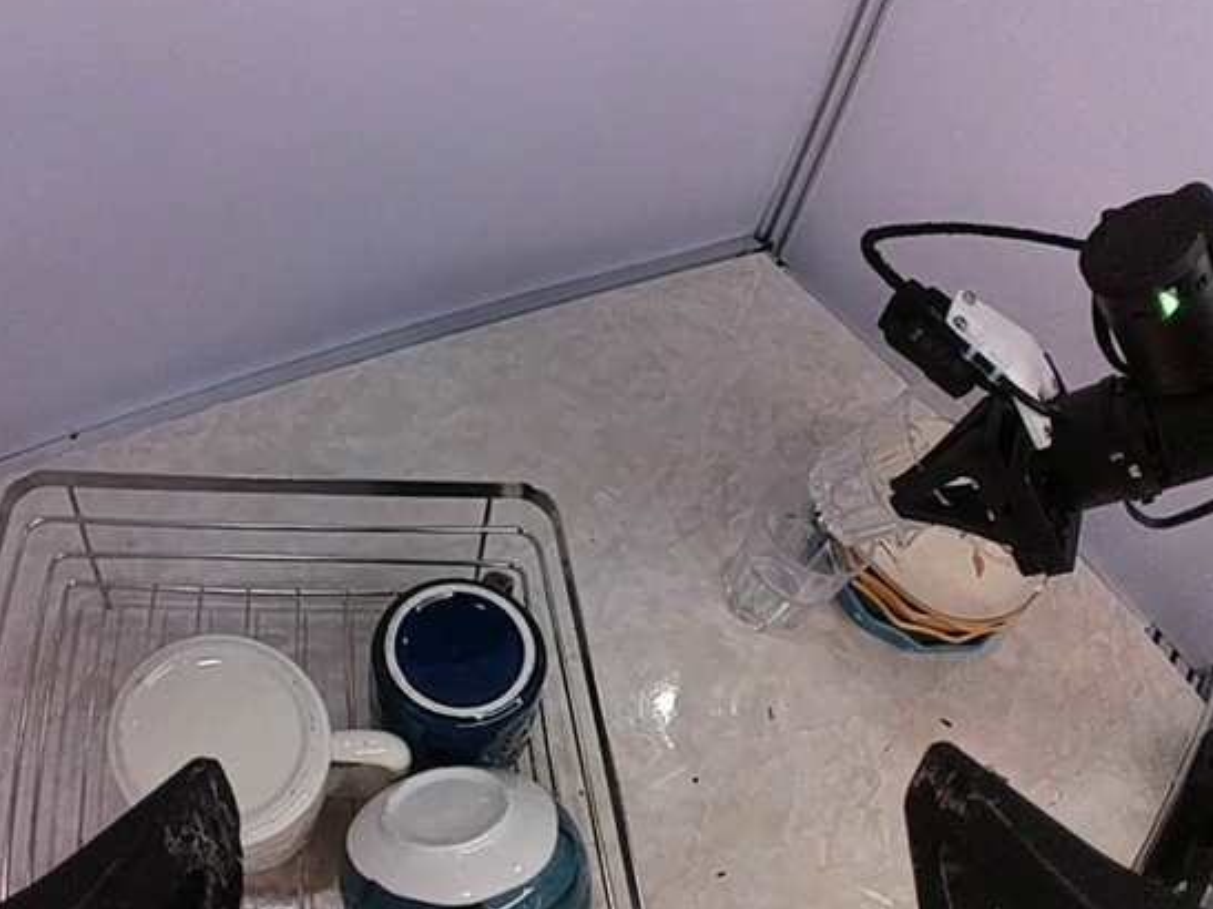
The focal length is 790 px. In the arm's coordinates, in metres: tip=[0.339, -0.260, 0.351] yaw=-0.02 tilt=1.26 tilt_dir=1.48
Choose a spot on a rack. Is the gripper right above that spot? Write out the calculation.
Rack: at (23, 741)
Where the gripper would land: below the image
Offset right in the image ≈ -0.249 m
Offset up in the image ≈ 0.093 m
Image right, in the arm's axes = (cos(yaw), sin(yaw)) = (cos(-0.02), sin(-0.02)) = (1.000, -0.020)
Image up, in the arm's axes = (-sin(yaw), cos(yaw)) = (0.020, 1.000)
Move = offset right × image right + offset up × image up = -0.249 × (1.000, -0.020) + 0.093 × (0.020, 1.000) = (-0.247, 0.098) m
New position = tip + move = (0.339, -0.260) + (-0.247, 0.098) = (0.092, -0.162) m
Length of the move = √((-0.247)² + 0.098²) = 0.266 m
Lined up (within 0.02 m)? 0.266 ≥ 0.02, so no
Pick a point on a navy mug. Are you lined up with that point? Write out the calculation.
Navy mug: at (457, 648)
Where the gripper would land: below the image
Offset right in the image ≈ -0.001 m
Offset up in the image ≈ 0.145 m
Image right, in the arm's axes = (cos(yaw), sin(yaw)) = (cos(-0.02), sin(-0.02)) = (1.000, -0.020)
Image up, in the arm's axes = (-sin(yaw), cos(yaw)) = (0.020, 1.000)
Move = offset right × image right + offset up × image up = -0.001 × (1.000, -0.020) + 0.145 × (0.020, 1.000) = (0.002, 0.145) m
New position = tip + move = (0.339, -0.260) + (0.002, 0.145) = (0.341, -0.115) m
Length of the move = √(0.002² + 0.145²) = 0.145 m
Lined up (within 0.02 m)? 0.145 ≥ 0.02, so no
